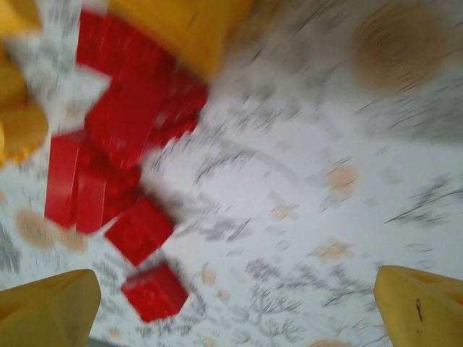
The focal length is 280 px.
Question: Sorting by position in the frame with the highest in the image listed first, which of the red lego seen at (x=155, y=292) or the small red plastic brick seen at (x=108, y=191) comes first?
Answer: the small red plastic brick

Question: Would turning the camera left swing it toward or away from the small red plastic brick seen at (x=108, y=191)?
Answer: toward

